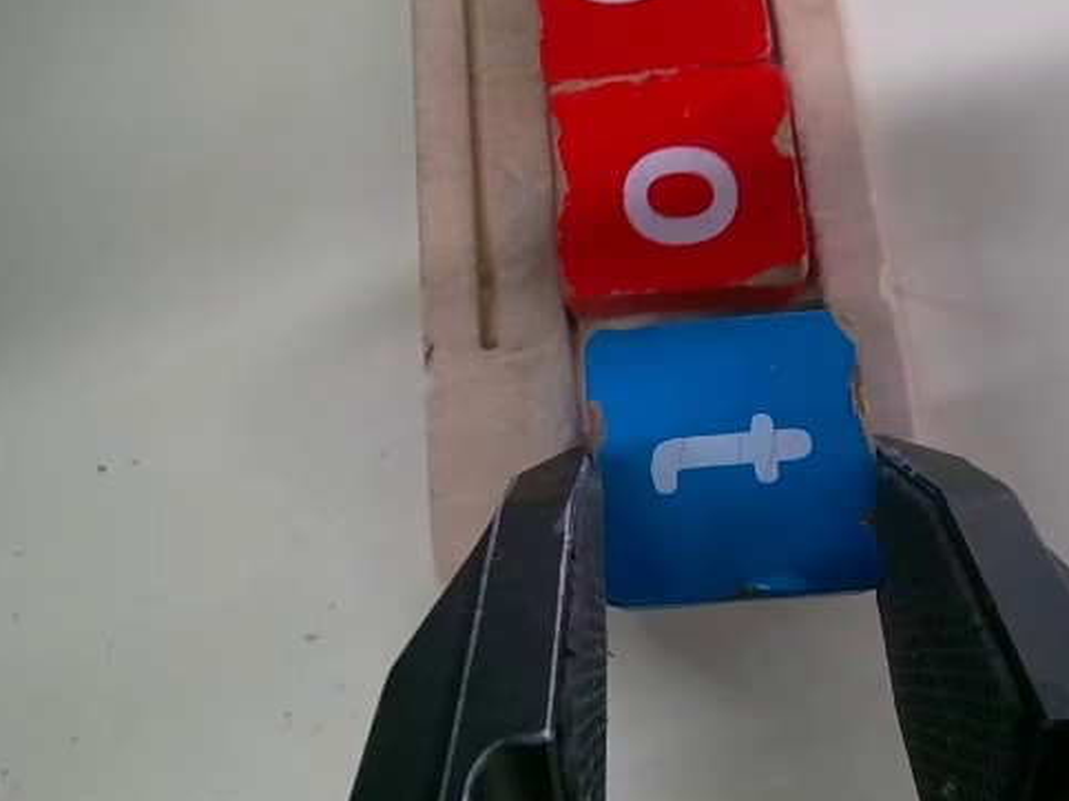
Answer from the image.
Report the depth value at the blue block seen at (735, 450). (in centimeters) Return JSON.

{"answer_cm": 9.5}

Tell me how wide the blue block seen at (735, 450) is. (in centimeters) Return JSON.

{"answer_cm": 2.9}

